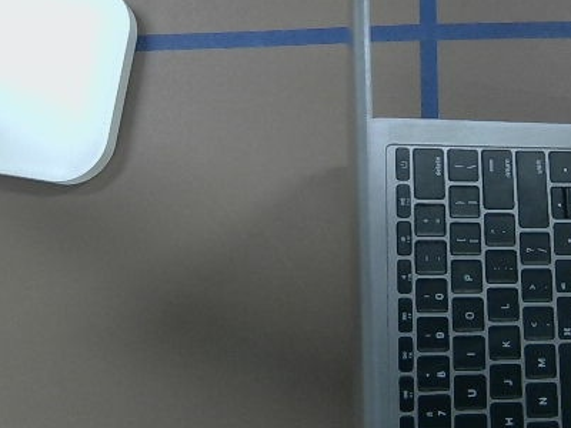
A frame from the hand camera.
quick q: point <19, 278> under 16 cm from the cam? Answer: No
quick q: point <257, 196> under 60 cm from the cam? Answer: Yes
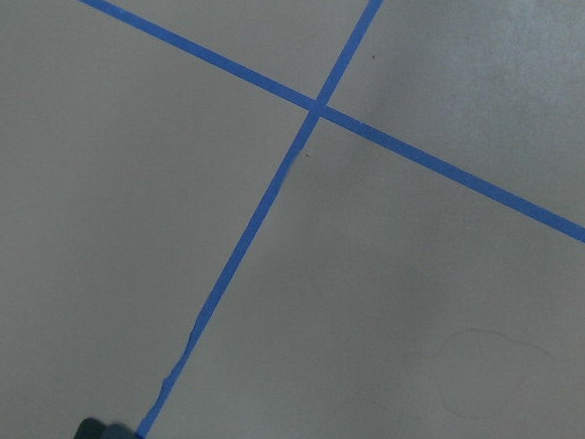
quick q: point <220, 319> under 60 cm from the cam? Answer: Yes
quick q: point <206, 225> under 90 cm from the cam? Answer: Yes
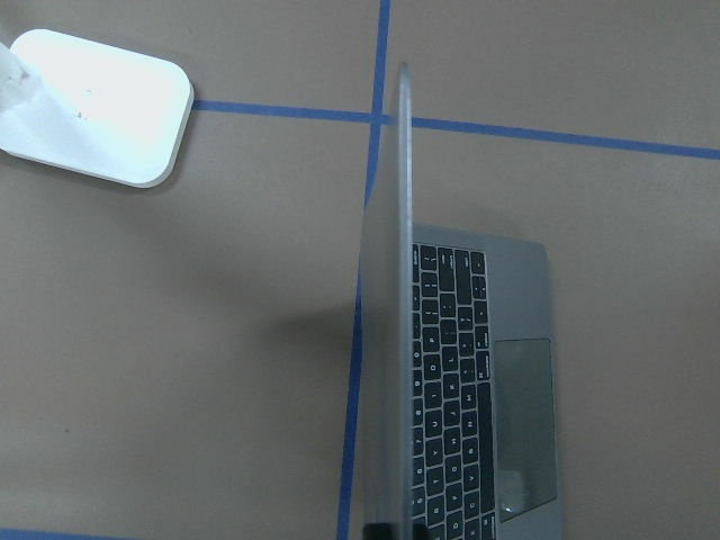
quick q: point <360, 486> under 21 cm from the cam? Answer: No
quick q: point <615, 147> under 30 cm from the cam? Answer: No
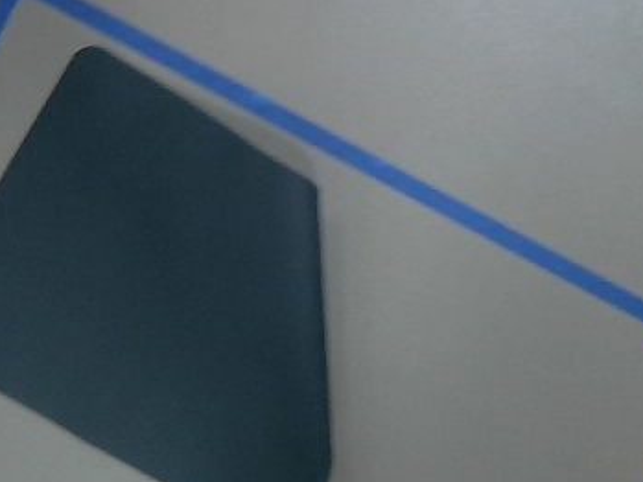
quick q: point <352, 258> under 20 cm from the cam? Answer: No
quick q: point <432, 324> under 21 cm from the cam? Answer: No
